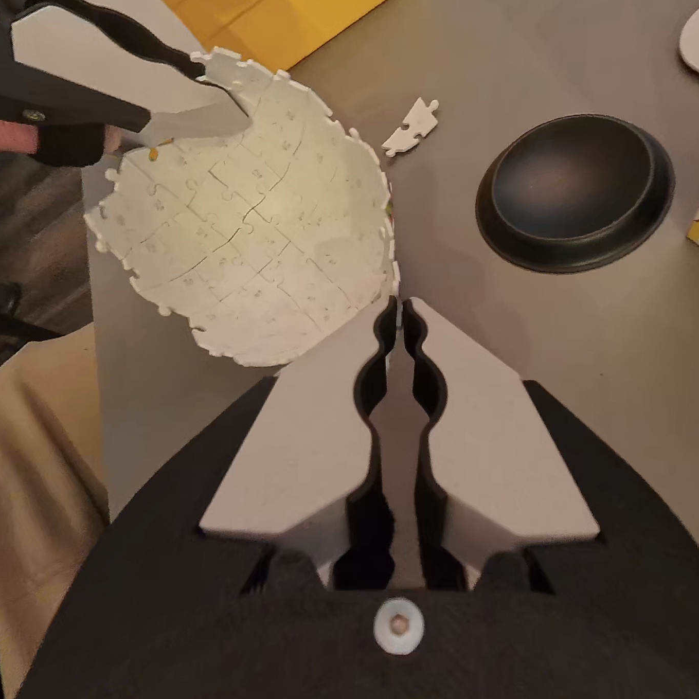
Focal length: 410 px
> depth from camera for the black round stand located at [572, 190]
roughly 18.2 cm
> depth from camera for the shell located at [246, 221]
roughly 23.9 cm
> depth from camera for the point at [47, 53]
roughly 15.3 cm
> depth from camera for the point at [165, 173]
roughly 22.1 cm
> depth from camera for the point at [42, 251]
roughly 196.0 cm
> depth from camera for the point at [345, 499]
roughly 7.0 cm
